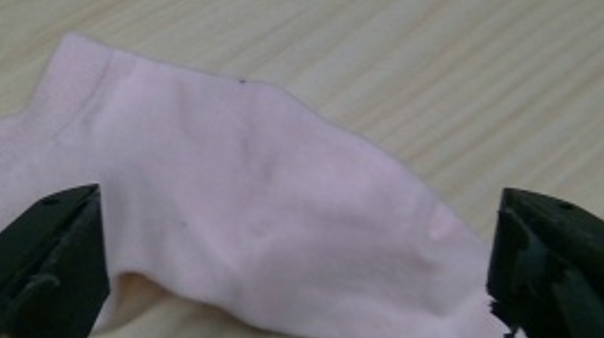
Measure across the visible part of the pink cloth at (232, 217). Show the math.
True size ~ 7.9 cm
Edges: (210, 303), (266, 86)
Size in the image = sqrt((266 - 210)**2 + (303 - 86)**2) = 224 px
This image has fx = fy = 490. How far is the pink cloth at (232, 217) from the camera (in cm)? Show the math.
Distance = focal length * true size / size in the image = 490 * 7.9 / 224 = 17.3 cm
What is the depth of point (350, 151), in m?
0.170
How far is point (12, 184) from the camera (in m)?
0.159
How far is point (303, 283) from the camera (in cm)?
15.4
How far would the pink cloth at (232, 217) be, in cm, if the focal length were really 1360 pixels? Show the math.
Distance = focal length * true size / size in the image = 1360 * 7.9 / 224 = 48.0 cm
